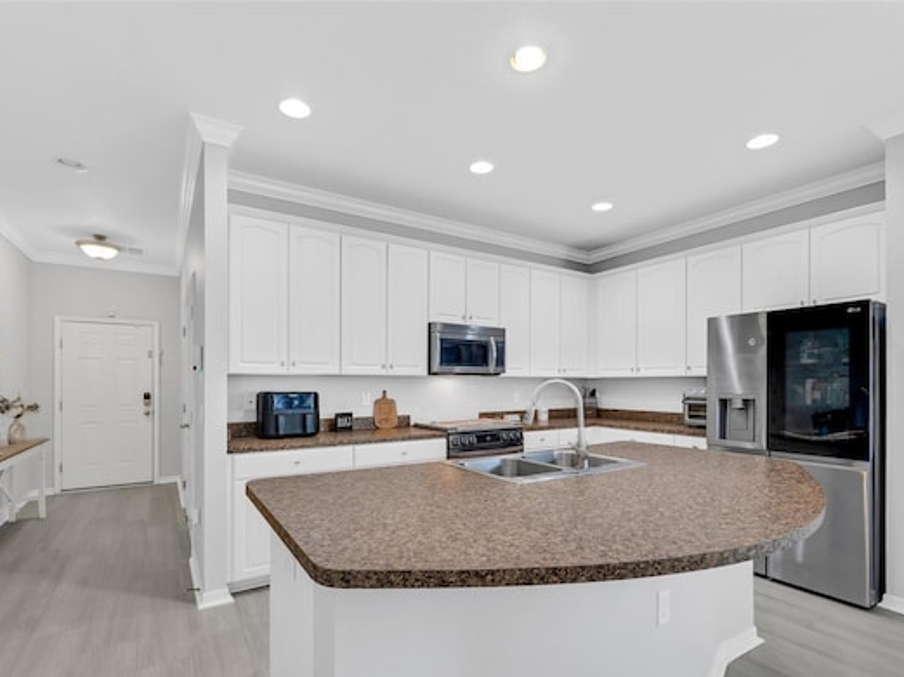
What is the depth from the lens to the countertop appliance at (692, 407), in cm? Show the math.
Edges: (694, 390), (694, 427)
Physical span across the view ≈ 31.0 cm
Apparent span = 427 − 390 = 37 px
Focal length ≈ 490 px
Distance from the camera = focal length × physical span / apparent span = 490 × 31.0 / 37 = 410.5 cm
